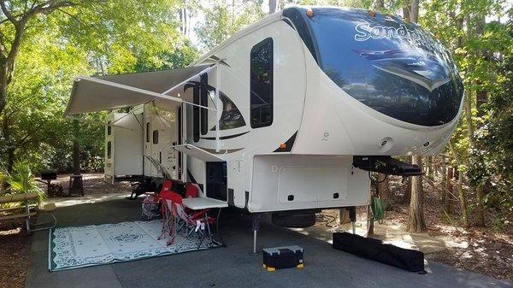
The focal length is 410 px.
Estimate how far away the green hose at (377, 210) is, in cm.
679.7
